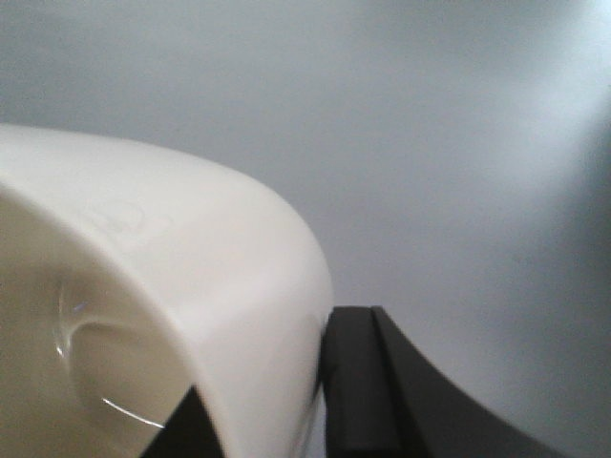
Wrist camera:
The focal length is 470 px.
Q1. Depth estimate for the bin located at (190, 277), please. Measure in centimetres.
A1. About 9.1 centimetres from the camera.

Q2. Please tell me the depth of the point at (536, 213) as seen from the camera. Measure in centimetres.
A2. That's 133.7 centimetres.

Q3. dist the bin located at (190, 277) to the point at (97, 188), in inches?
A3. approx 1.6 inches

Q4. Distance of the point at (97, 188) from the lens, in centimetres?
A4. About 11.3 centimetres.

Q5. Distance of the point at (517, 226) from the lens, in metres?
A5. Close to 1.313 metres.

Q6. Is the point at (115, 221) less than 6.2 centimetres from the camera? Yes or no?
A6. no

